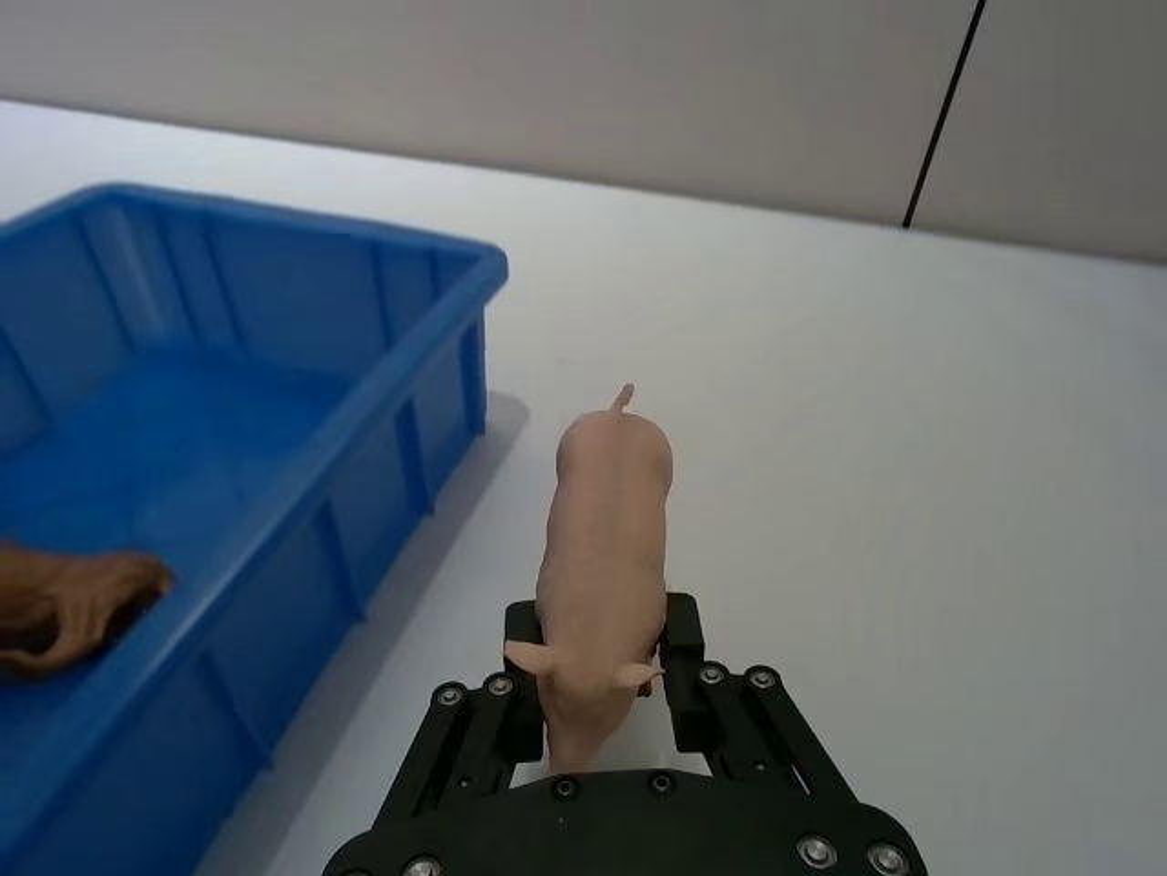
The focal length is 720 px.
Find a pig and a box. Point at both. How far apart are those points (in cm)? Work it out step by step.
Pig: pixel (606, 519), depth ≈ 16.8 cm
Box: pixel (438, 265), depth ≈ 26.4 cm
Gap in the image plane ≈ 10.1 cm
Depth gap = 26.4 − 16.8 = 9.6 cm
Distance = √(gap in the image plane² + depth gap²) = √(10.1² + 9.6²) = 13.9 cm
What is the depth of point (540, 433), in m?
0.296
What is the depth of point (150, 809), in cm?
14.2
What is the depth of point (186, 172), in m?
0.492
